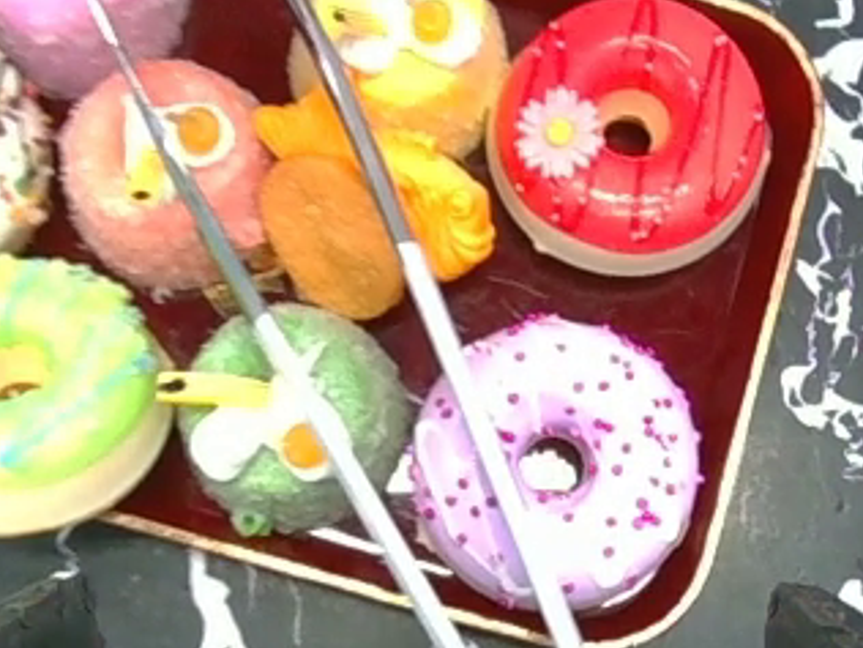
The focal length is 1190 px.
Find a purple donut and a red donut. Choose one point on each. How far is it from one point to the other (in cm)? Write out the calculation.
Purple donut: at (588, 408), depth ≈ 27.1 cm
Red donut: at (629, 127), depth ≈ 28.9 cm
Difference in the image plane ≈ 7.1 cm
Depth difference = 28.9 - 27.1 = 1.8 cm
Distance = √(difference in the image plane² + depth difference²) = √(7.1² + 1.8²) = 7.3 cm
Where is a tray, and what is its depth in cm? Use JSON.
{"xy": [695, 313], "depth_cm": 30.5}
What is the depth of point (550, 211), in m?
0.28
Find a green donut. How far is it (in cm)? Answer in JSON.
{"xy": [274, 498], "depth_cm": 27.6}
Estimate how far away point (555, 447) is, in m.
0.29
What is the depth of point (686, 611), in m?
0.28
